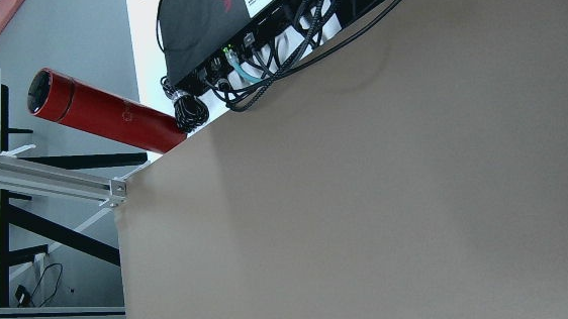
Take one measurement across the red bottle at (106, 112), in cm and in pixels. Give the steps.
Real size ~ 5.8 cm
Edges: (98, 135), (114, 95)
Size in pixels = sqrt((114 - 98)**2 + (135 - 95)**2) = 43 px
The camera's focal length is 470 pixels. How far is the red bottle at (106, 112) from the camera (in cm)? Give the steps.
Distance from the camera = focal length * real size / size in pixels = 470 * 5.8 / 43 = 63.4 cm
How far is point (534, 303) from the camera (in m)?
0.338
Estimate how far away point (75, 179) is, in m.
0.641
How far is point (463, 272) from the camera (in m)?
0.374
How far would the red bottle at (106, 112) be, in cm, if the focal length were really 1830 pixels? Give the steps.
Distance from the camera = focal length * real size / size in pixels = 1830 * 5.8 / 43 = 246.8 cm
